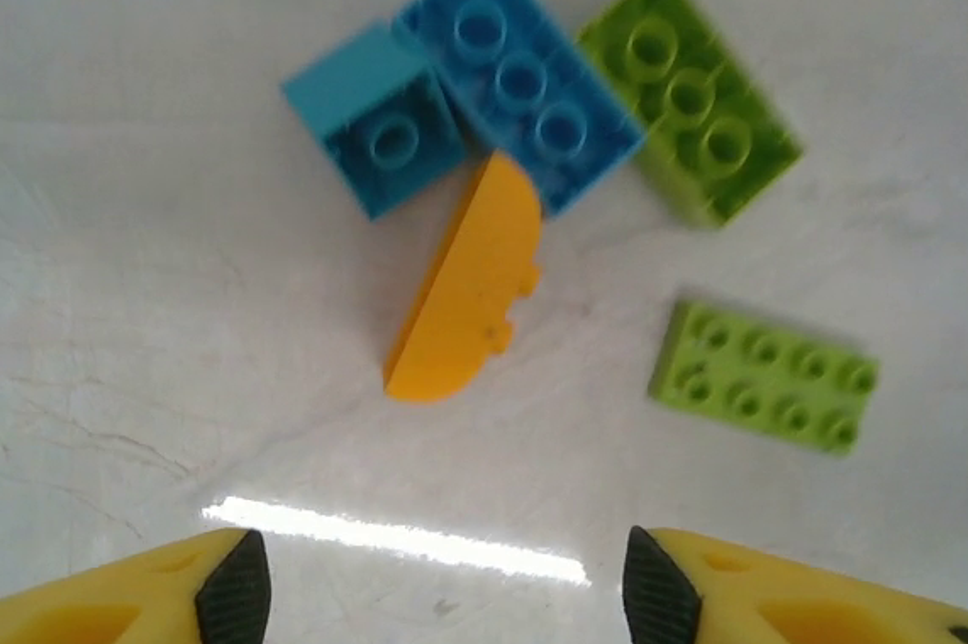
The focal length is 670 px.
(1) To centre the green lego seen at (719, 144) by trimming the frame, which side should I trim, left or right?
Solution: Left.
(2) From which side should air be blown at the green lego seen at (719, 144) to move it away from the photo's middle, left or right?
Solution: Left.
